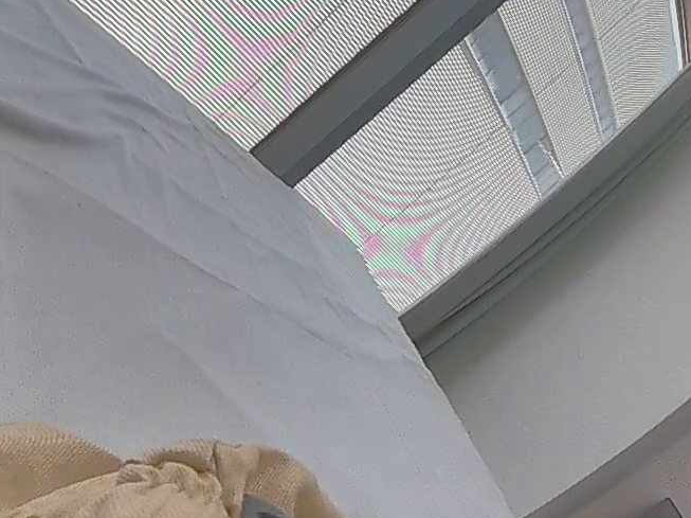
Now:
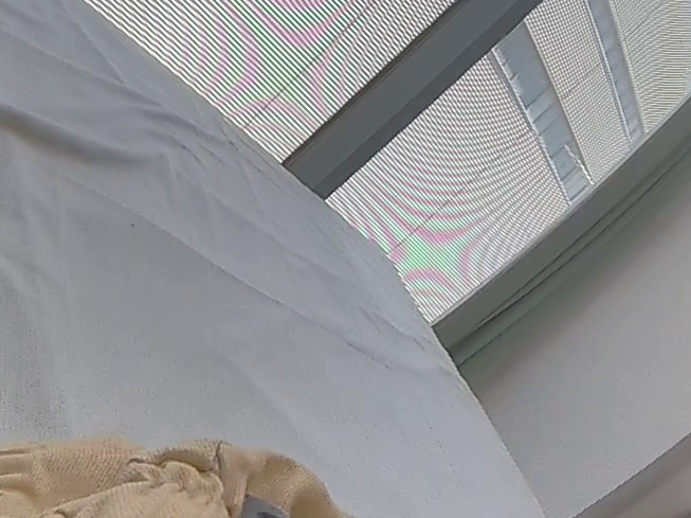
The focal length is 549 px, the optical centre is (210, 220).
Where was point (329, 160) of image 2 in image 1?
[296, 149]
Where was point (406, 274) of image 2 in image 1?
[374, 266]
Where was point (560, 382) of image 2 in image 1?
[527, 374]
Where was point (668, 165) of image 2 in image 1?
[638, 161]
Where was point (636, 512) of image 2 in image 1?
[602, 503]
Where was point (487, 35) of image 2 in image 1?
[458, 26]
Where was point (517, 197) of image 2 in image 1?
[489, 191]
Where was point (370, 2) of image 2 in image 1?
out of view
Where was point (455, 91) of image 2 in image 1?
[426, 83]
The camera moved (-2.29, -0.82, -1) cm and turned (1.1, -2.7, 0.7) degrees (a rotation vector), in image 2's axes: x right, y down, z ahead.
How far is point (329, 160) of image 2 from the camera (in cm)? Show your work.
Match in image 1: (296, 149)
Lens distortion: small
Corrected for the turn = (296, 149) rotated by (-1.1, 2.7, -0.7) degrees = (322, 158)
Parallax in x = 322 - 329 = -7 px, too small to triangulate
Estimated depth ≈ 151.0 cm
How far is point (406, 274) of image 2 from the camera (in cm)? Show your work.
Match in image 1: (374, 266)
Lens distortion: too large to triangulate
Estimated depth ≈ 188.2 cm
